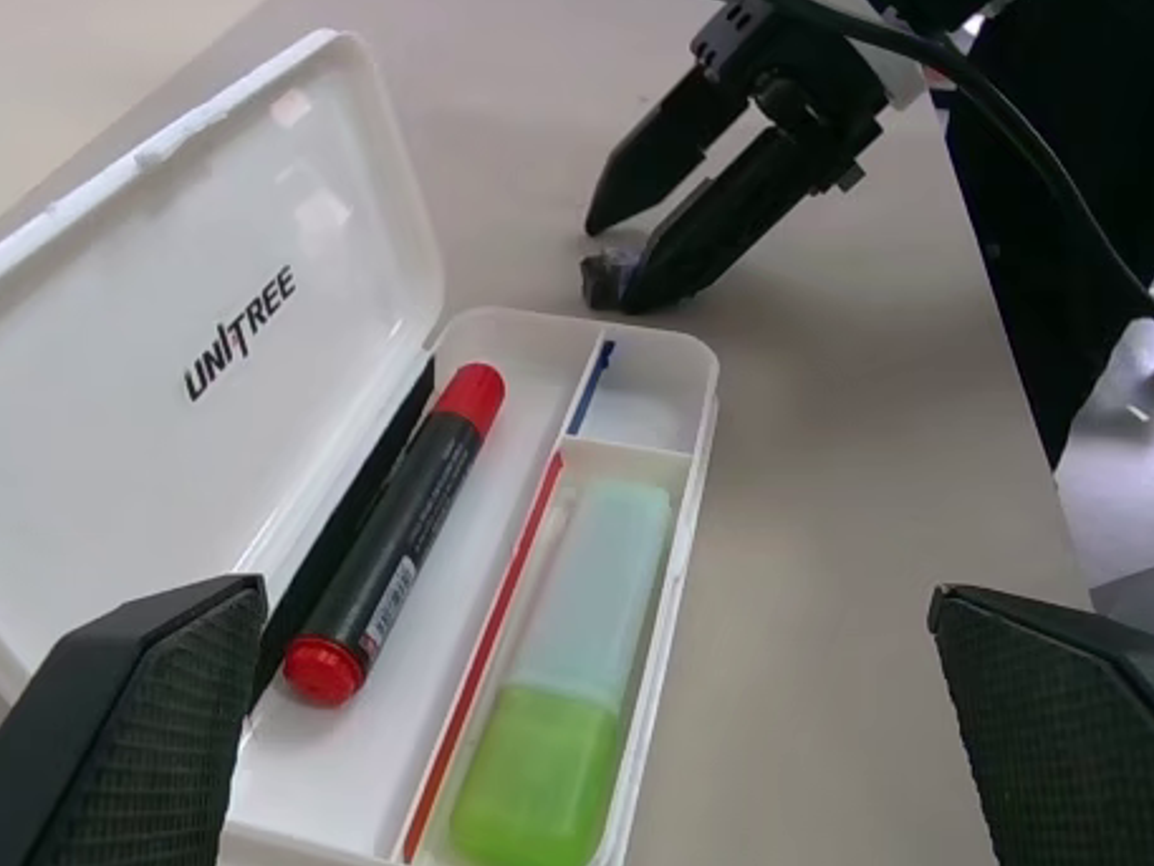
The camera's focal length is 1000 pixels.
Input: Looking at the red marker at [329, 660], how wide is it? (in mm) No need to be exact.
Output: To grasp the red marker at [329, 660], the gripper must open about 17 mm.
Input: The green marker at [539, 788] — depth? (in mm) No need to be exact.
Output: The camera's distance to the green marker at [539, 788] comes out to 197 mm.
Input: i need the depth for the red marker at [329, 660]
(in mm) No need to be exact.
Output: The camera's distance to the red marker at [329, 660] comes out to 213 mm.
